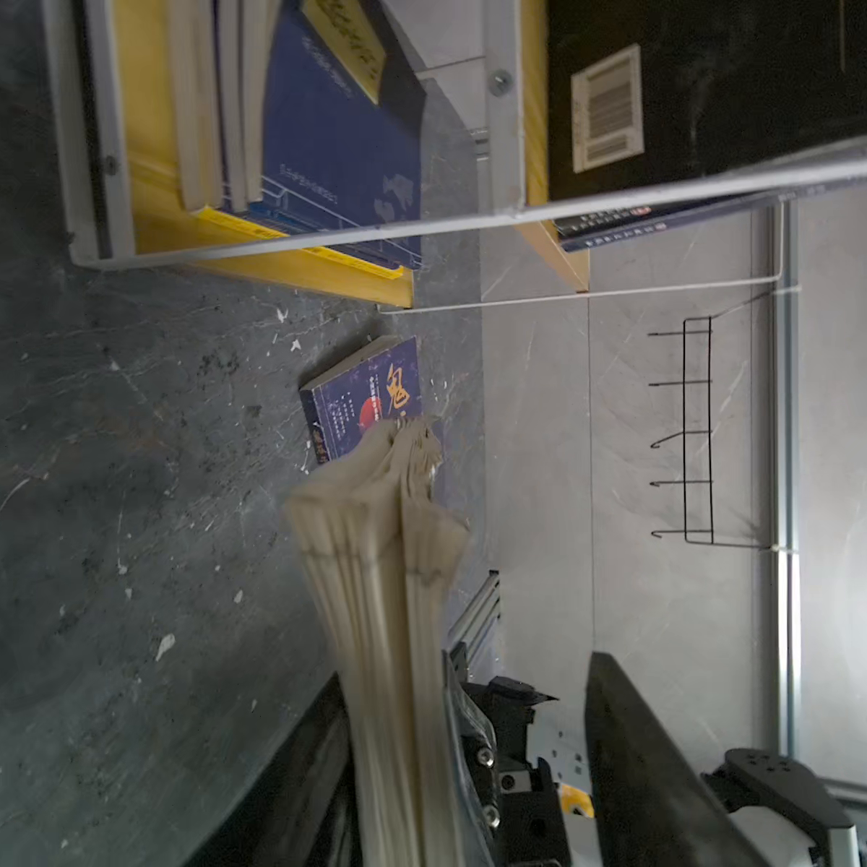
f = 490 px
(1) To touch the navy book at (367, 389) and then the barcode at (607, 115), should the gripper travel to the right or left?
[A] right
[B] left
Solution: A
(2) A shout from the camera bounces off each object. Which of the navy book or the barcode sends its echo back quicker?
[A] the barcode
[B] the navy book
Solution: A
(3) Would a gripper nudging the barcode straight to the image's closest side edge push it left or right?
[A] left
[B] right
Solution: B
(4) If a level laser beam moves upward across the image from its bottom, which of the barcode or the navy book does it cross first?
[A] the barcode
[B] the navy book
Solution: B
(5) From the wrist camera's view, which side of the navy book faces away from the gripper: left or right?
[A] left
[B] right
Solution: A
